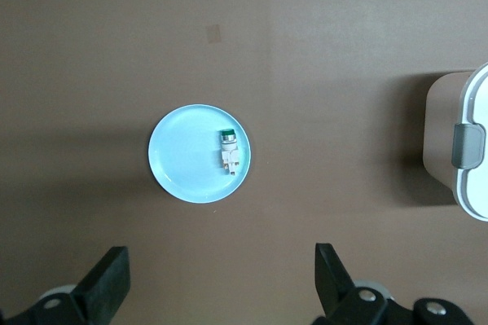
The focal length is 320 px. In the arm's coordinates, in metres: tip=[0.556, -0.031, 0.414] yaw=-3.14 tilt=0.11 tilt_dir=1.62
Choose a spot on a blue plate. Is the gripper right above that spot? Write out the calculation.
Blue plate: at (186, 164)
Spot straight below the gripper: (236, 123)
Error right in the picture ≈ -0.095 m
Error up in the picture ≈ -0.075 m
Picture right, in the arm's axes = (cos(yaw), sin(yaw)) = (cos(-3.14), sin(-3.14)) = (-1.000, -0.002)
Picture up, in the arm's axes = (-sin(yaw), cos(yaw)) = (0.002, -1.000)
Move = error right × picture right + error up × picture up = -0.095 × (-1.000, -0.002) + (-0.075) × (0.002, -1.000) = (0.095, 0.075) m
Goal = tip + move = (0.556, -0.031) + (0.095, 0.075) = (0.651, 0.044) m
Distance to move = √(0.095² + 0.075²) = 0.121 m
Lined up (within 0.02 m)? 0.121 ≥ 0.02, so no
